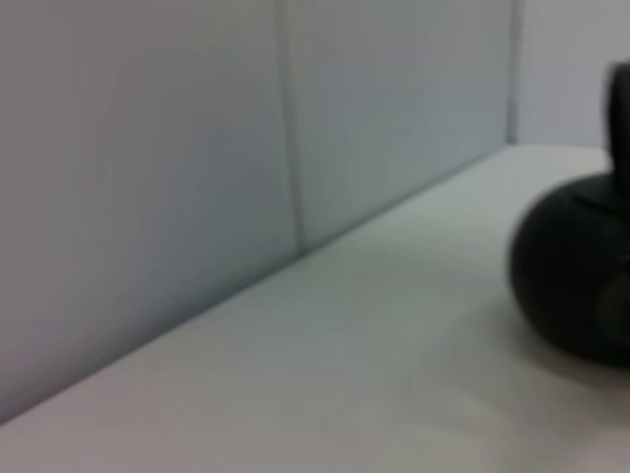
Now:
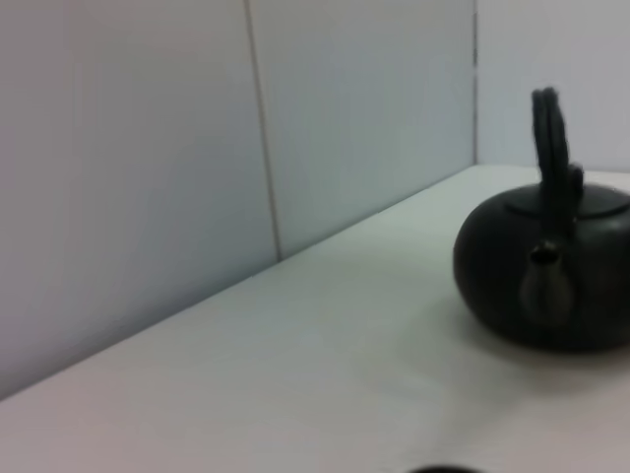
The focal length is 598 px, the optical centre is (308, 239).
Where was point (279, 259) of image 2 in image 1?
[302, 253]
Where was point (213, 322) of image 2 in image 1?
[230, 328]
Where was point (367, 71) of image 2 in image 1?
[400, 43]
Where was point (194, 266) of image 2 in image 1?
[209, 264]
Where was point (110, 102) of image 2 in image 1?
[112, 82]
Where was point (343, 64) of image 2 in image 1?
[373, 35]
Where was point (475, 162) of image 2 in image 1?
[512, 141]
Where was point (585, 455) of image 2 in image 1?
out of view
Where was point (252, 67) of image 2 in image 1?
[273, 40]
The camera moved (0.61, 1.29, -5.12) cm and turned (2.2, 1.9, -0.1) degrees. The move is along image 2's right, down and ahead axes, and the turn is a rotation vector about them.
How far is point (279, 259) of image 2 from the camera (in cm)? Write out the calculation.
Match in image 1: (302, 253)
Lens distortion: small
Without the rotation = (302, 253) rotated by (-2.2, -1.9, 0.1) degrees = (282, 276)
Parallax in y = 276 − 259 = 17 px
Pixels from centre = 276 − 239 = 37 px
Depth = (focal length × move down − pixels from centre × move ahead) ÷ parallax = (598 × 1.29 − 37 × (-5.12)) ÷ 17 = (771.42 − (-189.44)) ÷ 17 = 960.86 ÷ 17 = 56.5 cm
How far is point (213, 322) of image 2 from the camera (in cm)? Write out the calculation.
Match in image 1: (230, 328)
Lens distortion: small
Without the rotation = (230, 328) rotated by (-2.2, -1.9, 0.1) degrees = (209, 352)
Parallax in y = 352 − 322 = 30 px
Pixels from centre = 352 − 239 = 113 px
Depth = (focal length × move down − pixels from centre × move ahead) ÷ parallax = (598 × 1.29 − 113 × (-5.12)) ÷ 30 = (771.42 − (-578.56)) ÷ 30 = 1349.98 ÷ 30 = 45.0 cm
